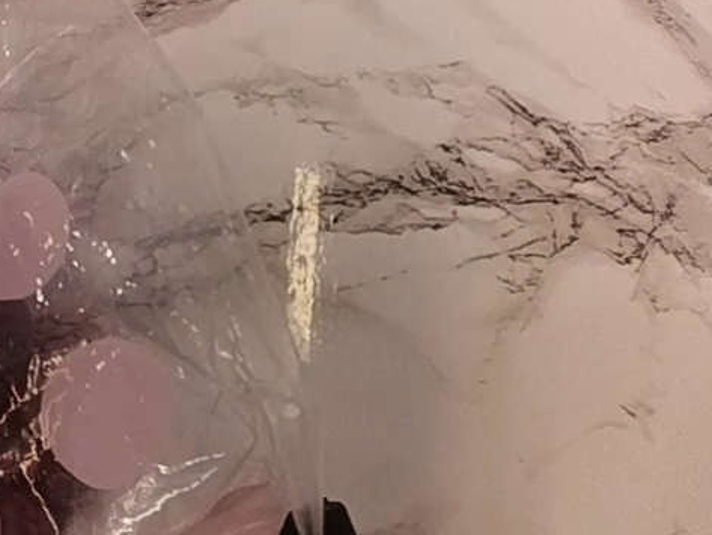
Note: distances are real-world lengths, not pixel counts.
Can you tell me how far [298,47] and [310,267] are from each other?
78 mm

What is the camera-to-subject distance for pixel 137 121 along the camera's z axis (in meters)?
0.16

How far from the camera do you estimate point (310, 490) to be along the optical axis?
0.13m

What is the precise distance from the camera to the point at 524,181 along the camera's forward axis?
16.1 centimetres

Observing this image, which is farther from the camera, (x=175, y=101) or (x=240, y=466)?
(x=175, y=101)

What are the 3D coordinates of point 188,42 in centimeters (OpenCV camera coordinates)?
(-5.8, -8.1, 16.7)

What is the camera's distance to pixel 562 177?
6.37 inches

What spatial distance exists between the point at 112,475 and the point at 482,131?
154 mm

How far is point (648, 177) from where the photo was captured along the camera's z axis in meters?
0.16

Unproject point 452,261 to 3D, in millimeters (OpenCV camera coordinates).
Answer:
(29, -2, 153)

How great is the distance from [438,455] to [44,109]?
174 millimetres

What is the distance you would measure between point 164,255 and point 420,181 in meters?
0.08

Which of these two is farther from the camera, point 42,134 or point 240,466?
point 42,134

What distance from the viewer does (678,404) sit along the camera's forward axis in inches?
5.78

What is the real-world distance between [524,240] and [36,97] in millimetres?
176

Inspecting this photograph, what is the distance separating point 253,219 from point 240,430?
2.43 inches

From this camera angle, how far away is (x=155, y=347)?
0.14 m

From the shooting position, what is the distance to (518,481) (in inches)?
5.49

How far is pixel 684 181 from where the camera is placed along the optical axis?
0.542ft

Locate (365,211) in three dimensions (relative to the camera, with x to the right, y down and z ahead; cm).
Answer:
(0.3, -1.7, 15.5)

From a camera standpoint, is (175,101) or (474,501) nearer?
(474,501)
